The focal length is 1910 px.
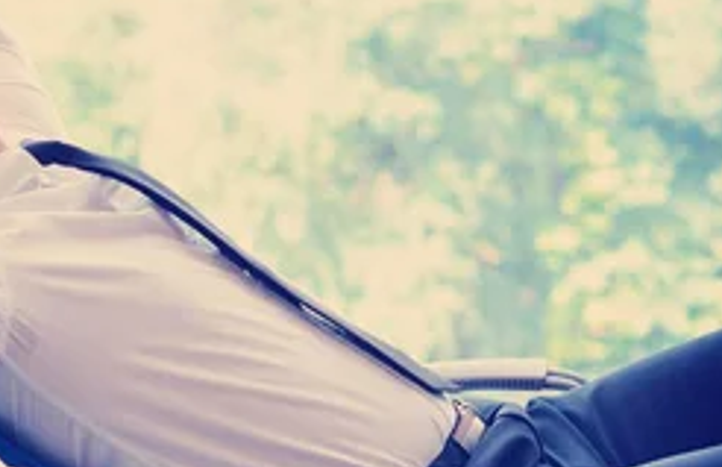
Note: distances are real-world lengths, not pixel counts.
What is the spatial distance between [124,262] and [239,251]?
133 millimetres

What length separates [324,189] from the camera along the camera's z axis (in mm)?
3291

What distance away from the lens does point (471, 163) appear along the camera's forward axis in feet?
10.7

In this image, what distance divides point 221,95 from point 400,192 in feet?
1.14

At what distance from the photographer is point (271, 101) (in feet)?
10.7

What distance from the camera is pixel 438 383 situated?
2.03 metres

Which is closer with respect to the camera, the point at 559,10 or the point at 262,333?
the point at 262,333

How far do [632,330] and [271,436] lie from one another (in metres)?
1.55

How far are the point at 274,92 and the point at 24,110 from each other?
0.96 metres

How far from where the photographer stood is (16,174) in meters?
2.01

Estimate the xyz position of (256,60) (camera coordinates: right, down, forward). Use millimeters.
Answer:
(-176, -293, 3242)

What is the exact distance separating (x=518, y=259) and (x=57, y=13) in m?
0.88

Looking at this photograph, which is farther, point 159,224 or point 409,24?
point 409,24

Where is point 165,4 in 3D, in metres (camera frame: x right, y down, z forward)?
(-0.33, -0.38, 3.21)

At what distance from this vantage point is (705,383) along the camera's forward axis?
2.09 meters

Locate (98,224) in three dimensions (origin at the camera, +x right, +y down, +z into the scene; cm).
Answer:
(-27, -1, 196)

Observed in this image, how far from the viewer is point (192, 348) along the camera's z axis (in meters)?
1.89

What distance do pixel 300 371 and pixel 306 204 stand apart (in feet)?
4.53

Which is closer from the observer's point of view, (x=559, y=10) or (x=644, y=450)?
(x=644, y=450)

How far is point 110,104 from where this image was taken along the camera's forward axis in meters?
3.27

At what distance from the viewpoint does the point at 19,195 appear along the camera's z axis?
1999mm
